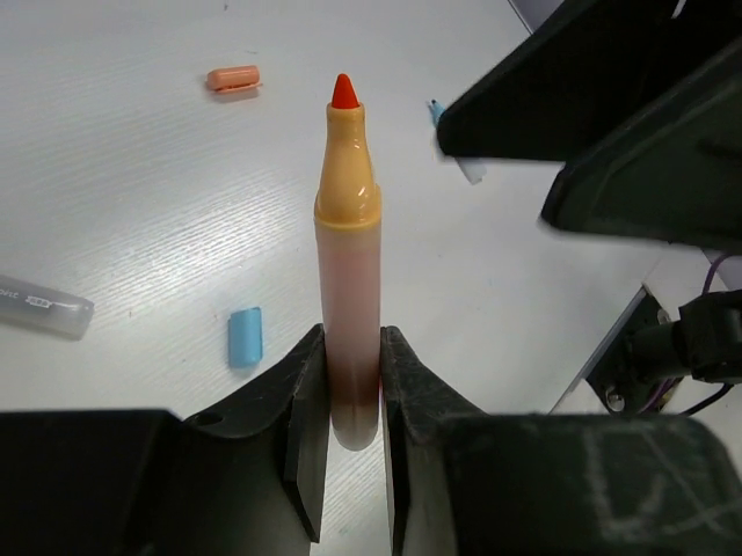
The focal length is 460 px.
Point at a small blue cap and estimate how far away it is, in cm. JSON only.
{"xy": [246, 323], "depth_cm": 32.4}
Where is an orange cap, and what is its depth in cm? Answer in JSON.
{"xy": [225, 80], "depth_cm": 37.7}
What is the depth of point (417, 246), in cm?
44.3
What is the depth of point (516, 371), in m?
0.46
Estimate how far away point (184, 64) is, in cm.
38.1
